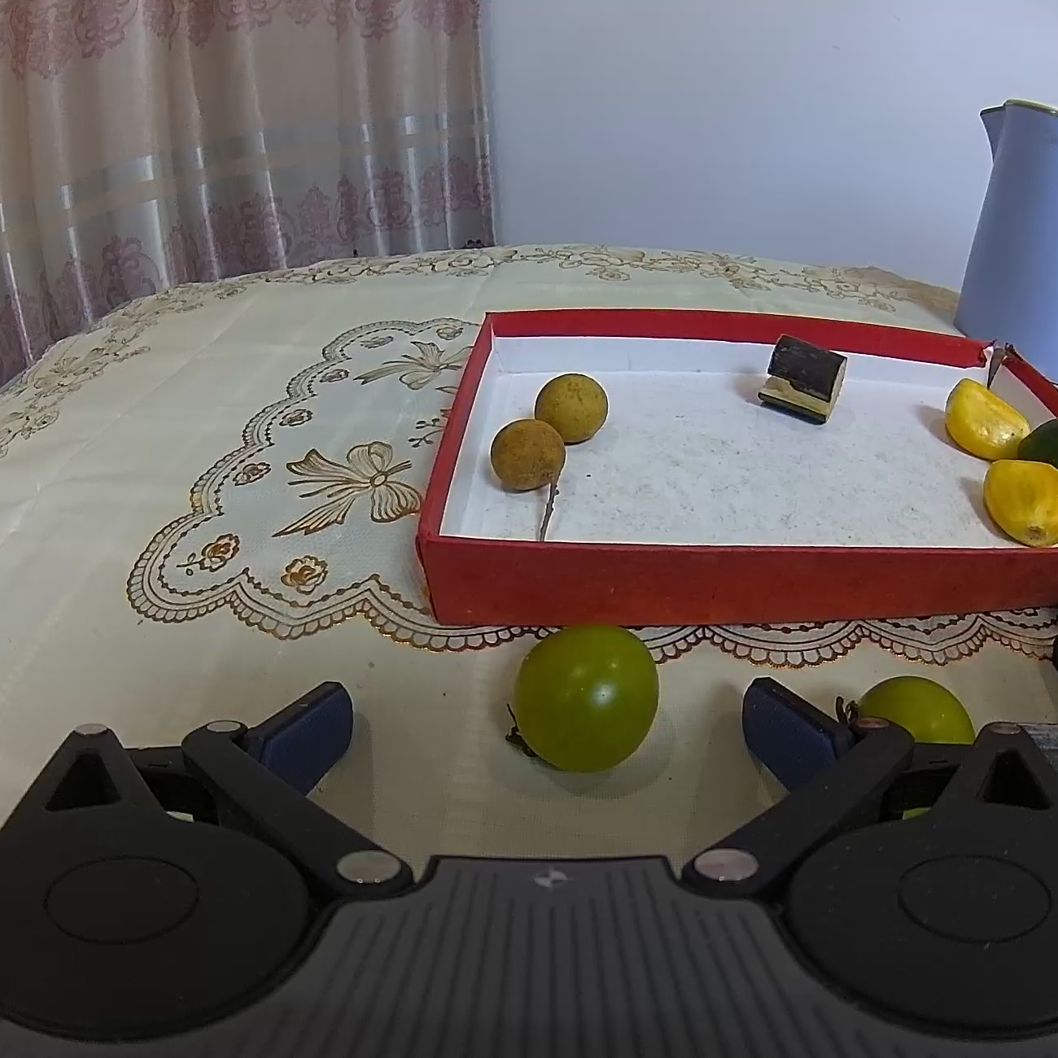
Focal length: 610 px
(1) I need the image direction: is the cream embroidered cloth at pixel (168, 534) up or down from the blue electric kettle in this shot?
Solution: Down.
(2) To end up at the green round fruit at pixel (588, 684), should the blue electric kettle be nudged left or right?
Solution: Left.
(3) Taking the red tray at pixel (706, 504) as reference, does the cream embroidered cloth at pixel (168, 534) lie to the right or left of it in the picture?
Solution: Left.
